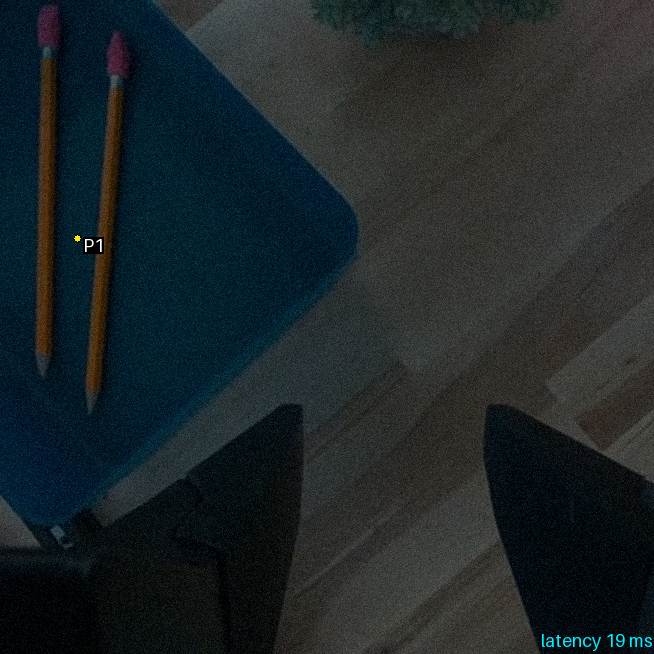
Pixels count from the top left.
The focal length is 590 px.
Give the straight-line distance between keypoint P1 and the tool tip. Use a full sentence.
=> Distance from the claw tips to keypoint P1 is estimated at 26 cm.
